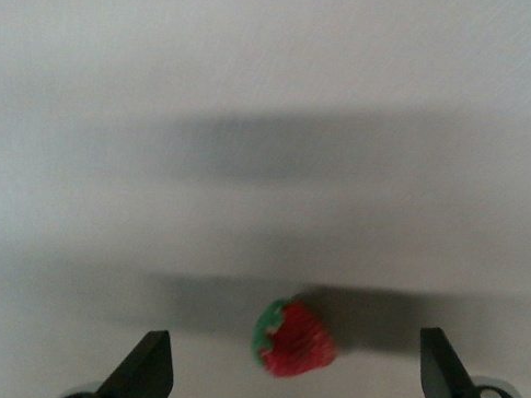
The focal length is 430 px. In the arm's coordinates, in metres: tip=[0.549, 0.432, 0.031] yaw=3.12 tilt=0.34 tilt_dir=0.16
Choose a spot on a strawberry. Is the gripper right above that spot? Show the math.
Strawberry: pixel (293, 344)
Spot straight below the gripper: (325, 299)
Gap right in the picture ≈ -0.009 m
Gap up in the picture ≈ -0.014 m
Picture right, in the arm's axes = (cos(yaw), sin(yaw)) = (cos(3.12), sin(3.12)) = (-1.000, 0.022)
Picture up, in the arm's axes = (-sin(yaw), cos(yaw)) = (-0.022, -1.000)
Move = gap right × picture right + gap up × picture up = -0.009 × (-1.000, 0.022) + (-0.014) × (-0.022, -1.000) = (0.009, 0.014) m
Target = tip + move = (0.549, 0.432) + (0.009, 0.014) = (0.558, 0.446) m
Length of the move = √(0.009² + 0.014²) = 0.017 m
Lined up (within 0.02 m)? 0.017 < 0.02, so yes
